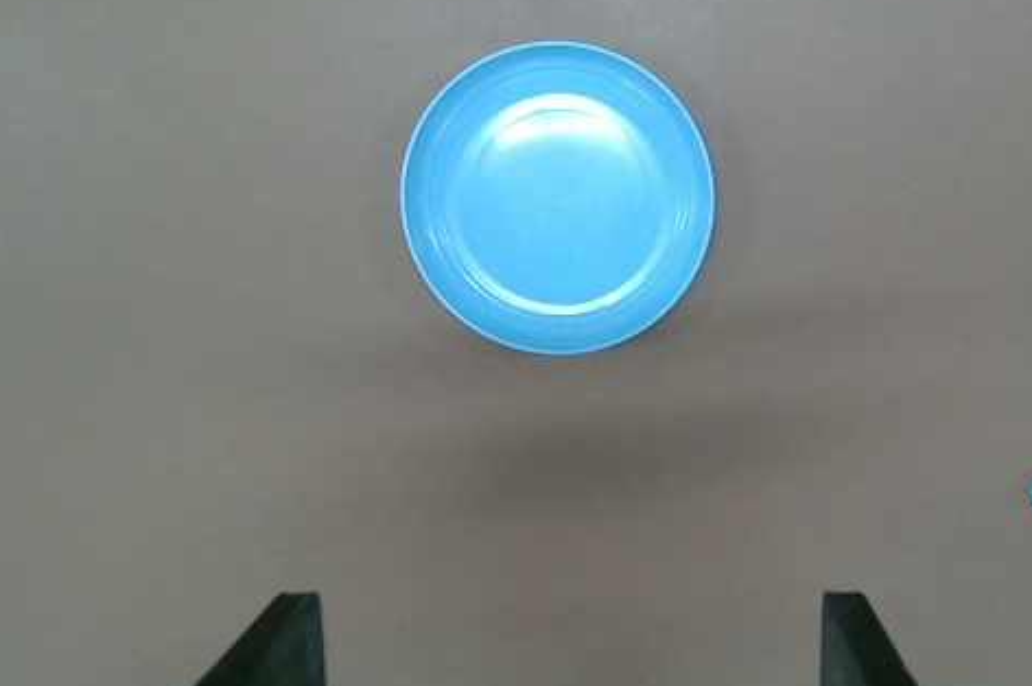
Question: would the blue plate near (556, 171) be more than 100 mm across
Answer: yes

